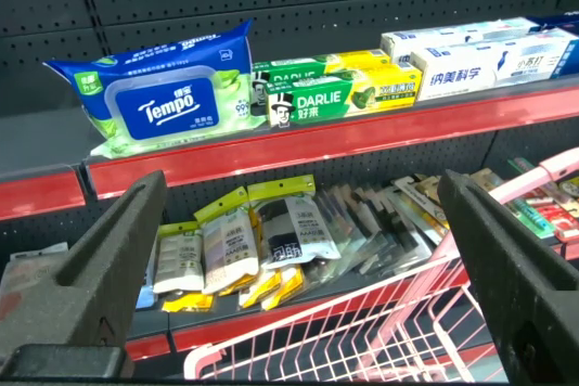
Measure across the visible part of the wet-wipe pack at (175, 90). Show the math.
Real size ≈ 17.4 cm
Endpoints: (84, 109), (249, 76)
Size in the image = √((249 - 84)² + (109 - 76)²) = 168 px
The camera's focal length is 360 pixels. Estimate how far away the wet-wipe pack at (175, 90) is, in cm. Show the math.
Distance = focal length × real size / size in the image = 360 × 17.4 / 168 = 37.3 cm
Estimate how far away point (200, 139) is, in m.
0.416
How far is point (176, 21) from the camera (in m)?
0.589
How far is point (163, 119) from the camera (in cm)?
38.4
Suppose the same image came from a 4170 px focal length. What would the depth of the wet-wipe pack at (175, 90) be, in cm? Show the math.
Distance = focal length × real size / size in the image = 4170 × 17.4 / 168 = 431.9 cm
